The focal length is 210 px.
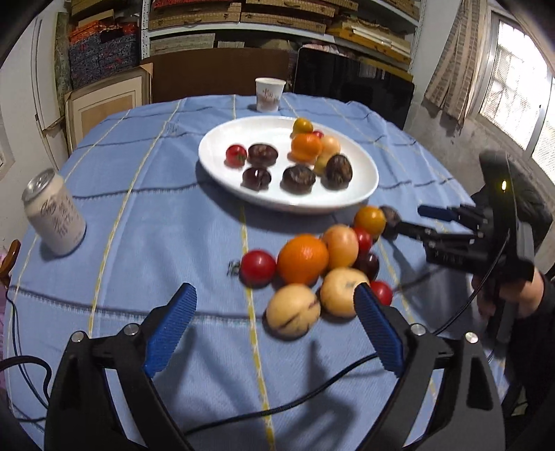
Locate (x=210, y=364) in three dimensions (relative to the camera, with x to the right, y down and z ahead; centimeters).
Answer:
(-4.8, 10.2, 13.2)

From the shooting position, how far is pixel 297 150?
11.59 inches

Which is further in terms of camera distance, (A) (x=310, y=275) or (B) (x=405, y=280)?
(B) (x=405, y=280)

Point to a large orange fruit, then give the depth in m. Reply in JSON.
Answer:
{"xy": [302, 258], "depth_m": 0.163}

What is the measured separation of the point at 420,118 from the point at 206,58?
5.343ft

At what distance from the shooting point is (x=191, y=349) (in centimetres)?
13.7

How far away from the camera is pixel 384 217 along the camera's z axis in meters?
0.22

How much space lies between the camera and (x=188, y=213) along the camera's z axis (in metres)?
0.23

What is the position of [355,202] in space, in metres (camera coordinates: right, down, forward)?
(0.086, -0.028, 0.214)

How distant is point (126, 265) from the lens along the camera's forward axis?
0.17 meters

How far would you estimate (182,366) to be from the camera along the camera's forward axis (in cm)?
12.7

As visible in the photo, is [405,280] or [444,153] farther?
[444,153]

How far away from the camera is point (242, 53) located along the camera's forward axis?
921 millimetres

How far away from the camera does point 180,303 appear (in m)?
0.09

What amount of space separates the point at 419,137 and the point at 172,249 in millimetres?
1894

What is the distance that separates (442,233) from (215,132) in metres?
0.33

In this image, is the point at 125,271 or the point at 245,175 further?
the point at 245,175

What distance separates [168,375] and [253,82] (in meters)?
1.37
